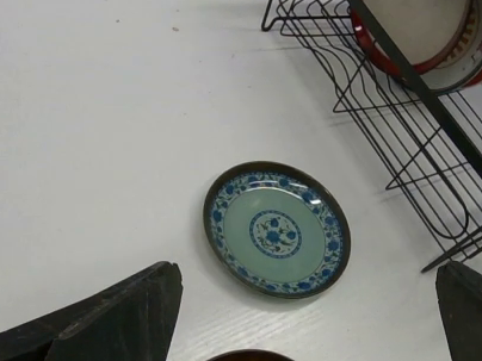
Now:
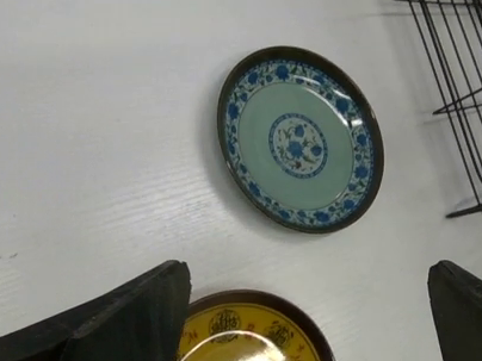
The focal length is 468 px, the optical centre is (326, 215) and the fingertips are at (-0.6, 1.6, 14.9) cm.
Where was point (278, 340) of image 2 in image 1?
out of view
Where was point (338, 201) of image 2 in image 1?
[316, 272]
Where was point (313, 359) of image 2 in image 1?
out of view
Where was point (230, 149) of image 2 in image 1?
[218, 243]
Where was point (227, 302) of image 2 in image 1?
out of view
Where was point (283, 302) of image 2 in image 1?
[280, 357]
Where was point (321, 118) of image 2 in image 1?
[291, 210]
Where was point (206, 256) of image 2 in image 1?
[208, 330]
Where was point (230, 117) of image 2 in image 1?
[215, 220]
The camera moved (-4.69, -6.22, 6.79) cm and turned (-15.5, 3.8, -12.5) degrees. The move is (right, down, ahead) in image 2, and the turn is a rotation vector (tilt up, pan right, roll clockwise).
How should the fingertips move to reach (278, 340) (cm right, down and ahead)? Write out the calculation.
Same point in image 1: out of view, so can't triangulate
Depth by eye: about 32.7 cm
Right of the camera = (x - centre x) * depth / focal length = (278 - 326) * 32.7 / 468 = -3.4 cm
Down from the camera = (y - centre y) * depth / focal length = (340 - 215) * 32.7 / 468 = 8.7 cm
From the fingertips = (right, down, depth) - fingertips = (-3.4, 8.7, 32.7) - (-0.6, 1.6, 14.9) = (-2.8, 7.1, 17.8) cm
Between the fingers? no
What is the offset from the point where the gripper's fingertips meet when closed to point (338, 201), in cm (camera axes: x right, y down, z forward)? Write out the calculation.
Same point in image 1: (316, 272)
Lens distortion: small
Corrected for the turn = (316, 272) rotated by (15.5, -3.8, 12.5) degrees = (286, 139)
Disparity in y = 139 - 201 = -62 px
Pixels from centre = 139 - 215 = -76 px
Depth = (focal length * move down - pixels from centre * move ahead) / disparity = (468 * (-6.22) - (-76) * 6.79) / (-62) = (-2910.96 - (-516.04)) / (-62) = -2394.92 / (-62) = 38.6 cm
Right of the camera = (x - centre x) * depth / focal length = (338 - 326) * 38.6 / 468 = 1.0 cm
Down from the camera = (y - centre y) * depth / focal length = (201 - 215) * 38.6 / 468 = -1.2 cm
From the fingertips = (right, down, depth) - fingertips = (1.0, -1.2, 38.6) - (-0.6, 1.6, 14.9) = (1.6, -2.8, 23.7) cm
Between the fingers? no
